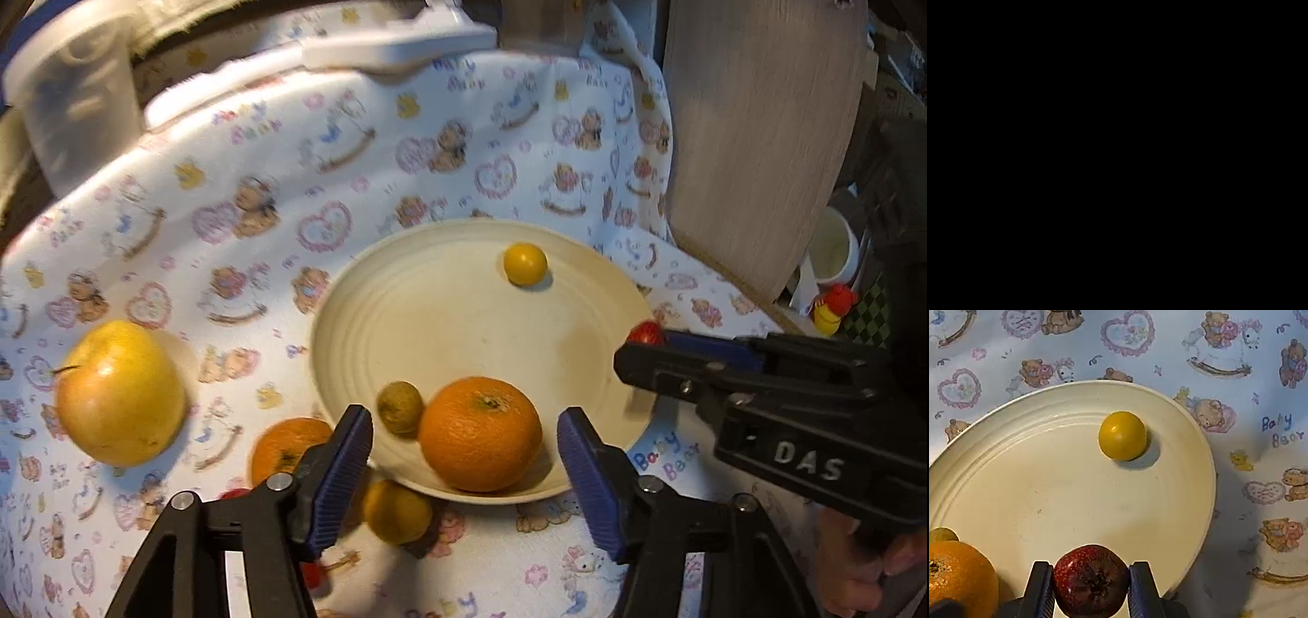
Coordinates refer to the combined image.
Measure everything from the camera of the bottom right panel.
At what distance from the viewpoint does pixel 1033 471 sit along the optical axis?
0.23 metres

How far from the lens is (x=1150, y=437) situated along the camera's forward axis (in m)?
0.21

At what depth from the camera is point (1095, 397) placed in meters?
0.24

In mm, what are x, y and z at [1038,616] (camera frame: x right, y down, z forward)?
(-21, 41, 87)

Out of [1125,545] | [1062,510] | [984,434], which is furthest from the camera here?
[984,434]

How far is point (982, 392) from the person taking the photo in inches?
9.94

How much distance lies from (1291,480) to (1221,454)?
5.2 centimetres

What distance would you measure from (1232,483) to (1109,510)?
8.5cm

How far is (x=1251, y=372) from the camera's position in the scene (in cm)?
21.9

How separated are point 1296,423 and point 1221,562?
0.13m

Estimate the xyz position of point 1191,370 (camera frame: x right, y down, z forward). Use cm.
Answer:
(5.0, -6.3, 23.2)

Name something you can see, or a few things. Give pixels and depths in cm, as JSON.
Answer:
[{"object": "red strawberry", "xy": [1091, 582], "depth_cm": 10.8}, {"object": "cream plate", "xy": [1045, 496], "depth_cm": 21.1}, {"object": "small yellow fruit", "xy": [1121, 436], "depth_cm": 20.2}]

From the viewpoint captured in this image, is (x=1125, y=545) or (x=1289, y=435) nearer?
(x=1125, y=545)

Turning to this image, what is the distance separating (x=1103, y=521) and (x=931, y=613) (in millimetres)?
102

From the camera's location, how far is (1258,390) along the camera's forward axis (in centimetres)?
22.2

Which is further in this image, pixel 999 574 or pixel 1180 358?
pixel 1180 358

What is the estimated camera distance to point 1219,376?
0.742ft

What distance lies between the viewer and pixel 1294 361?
21.6 cm
